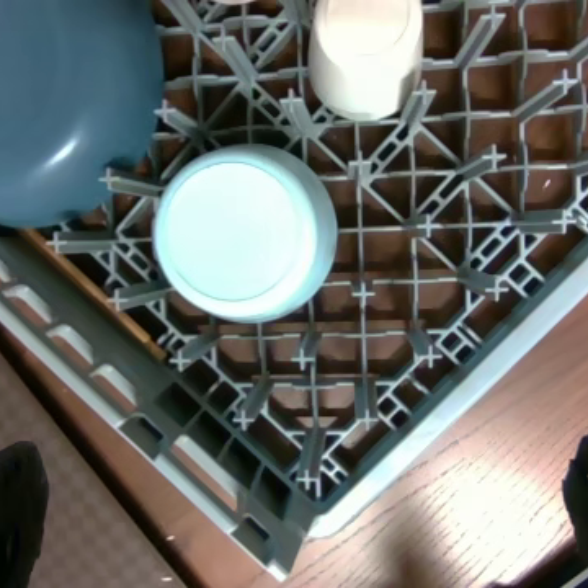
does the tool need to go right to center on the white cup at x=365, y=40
Yes.
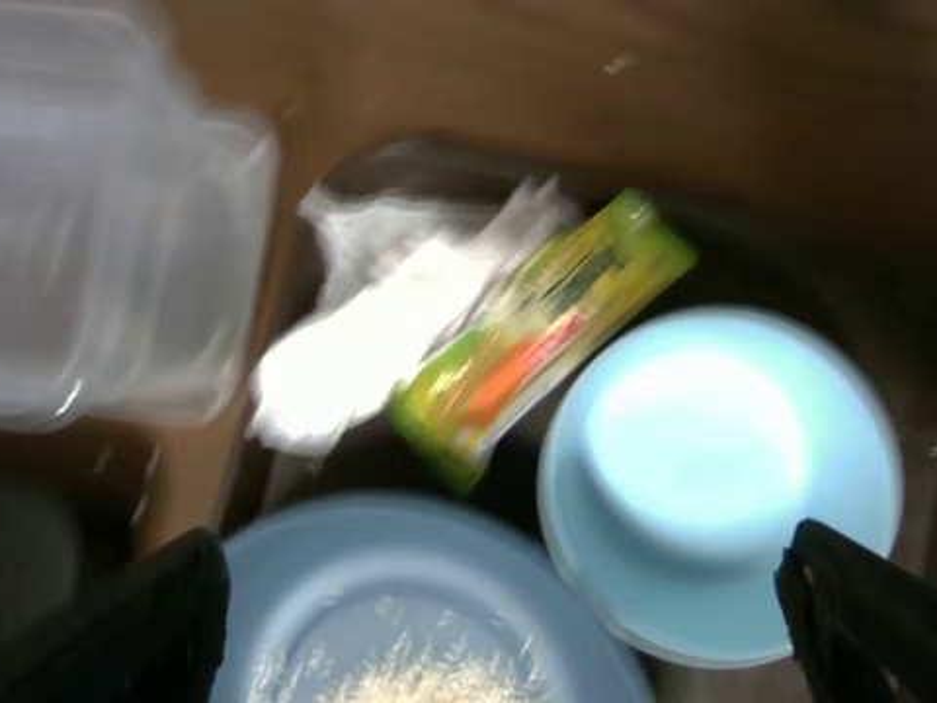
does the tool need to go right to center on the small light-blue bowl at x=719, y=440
Yes.
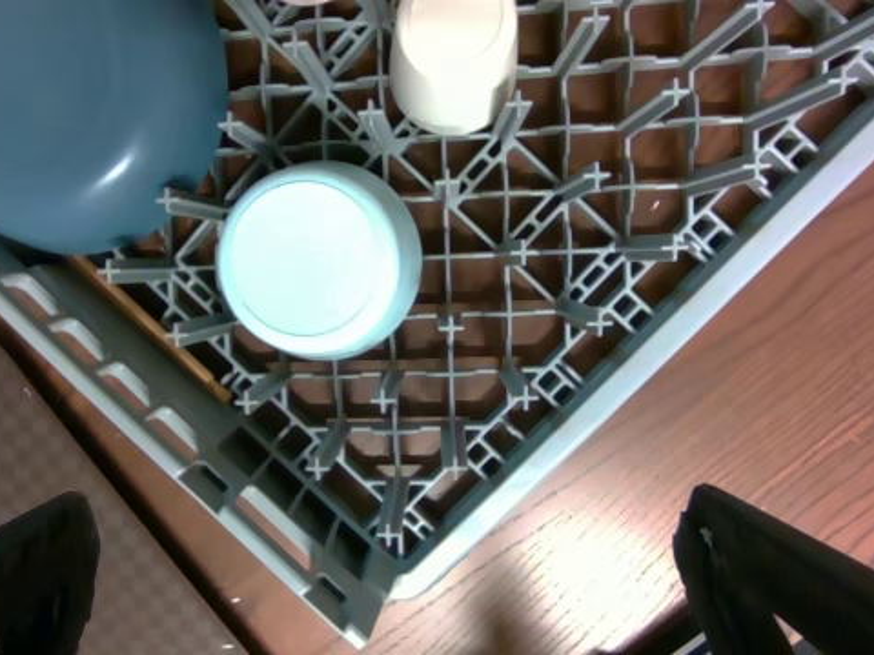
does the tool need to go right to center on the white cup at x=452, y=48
Yes.
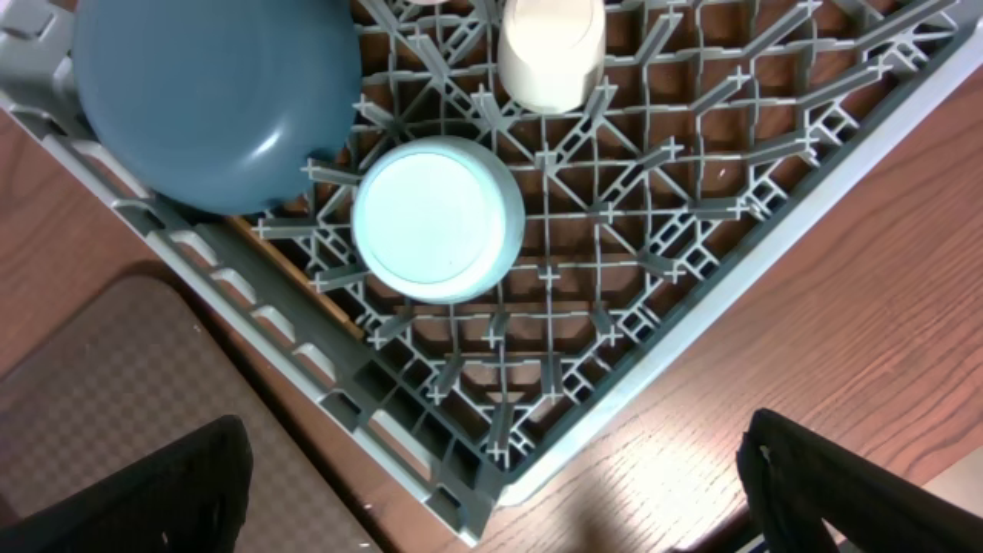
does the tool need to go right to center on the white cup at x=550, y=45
Yes.
